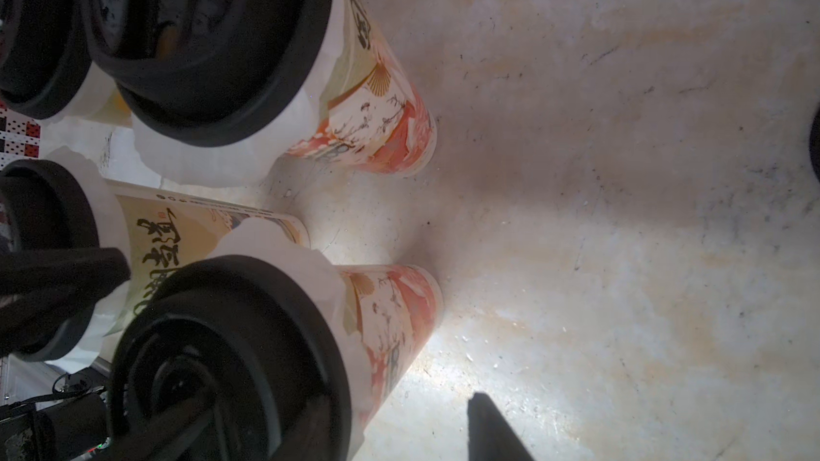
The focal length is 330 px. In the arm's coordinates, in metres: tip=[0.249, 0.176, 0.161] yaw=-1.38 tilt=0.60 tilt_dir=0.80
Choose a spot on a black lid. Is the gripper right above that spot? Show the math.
Black lid: at (207, 28)
Where the gripper would land: (476, 316)
Offset right in the image ≈ -0.043 m
Offset up in the image ≈ 0.102 m
Image right, in the arm's axes = (cos(yaw), sin(yaw)) = (cos(-1.38), sin(-1.38)) = (0.190, -0.982)
Image up, in the arm's axes = (-sin(yaw), cos(yaw)) = (0.982, 0.190)
Move = offset right * image right + offset up * image up = -0.043 * (0.190, -0.982) + 0.102 * (0.982, 0.190) = (0.092, 0.062) m
New position = tip + move = (0.249, 0.176) + (0.092, 0.062) = (0.341, 0.238) m
Distance to move = sqrt(0.092^2 + 0.062^2) = 0.111 m
Lined up (within 0.02 m)? 0.111 >= 0.02, so no
